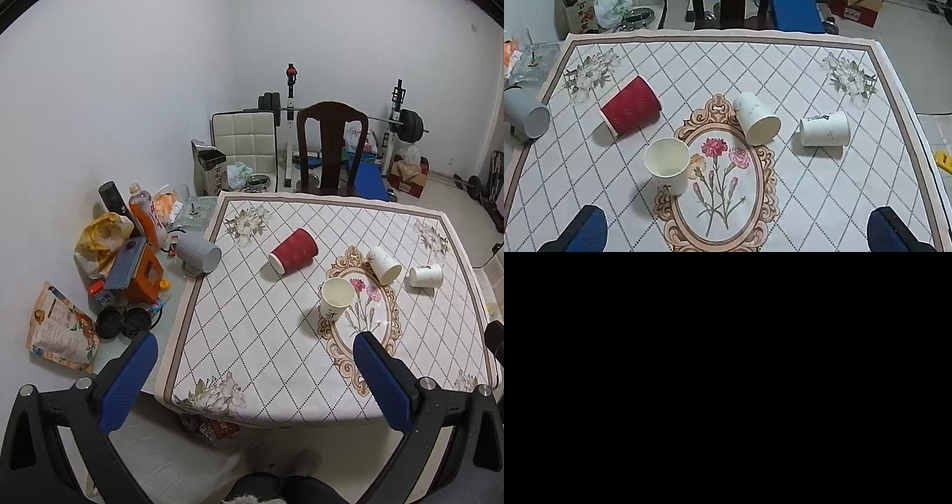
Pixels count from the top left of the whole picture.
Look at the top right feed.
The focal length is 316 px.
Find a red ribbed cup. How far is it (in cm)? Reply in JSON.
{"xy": [630, 106], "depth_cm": 58.2}
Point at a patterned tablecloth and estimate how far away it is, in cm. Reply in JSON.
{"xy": [816, 210], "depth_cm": 53.2}
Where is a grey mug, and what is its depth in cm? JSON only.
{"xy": [524, 112], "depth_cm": 54.4}
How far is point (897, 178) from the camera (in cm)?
57.5
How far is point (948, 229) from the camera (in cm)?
49.9
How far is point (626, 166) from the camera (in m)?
0.571
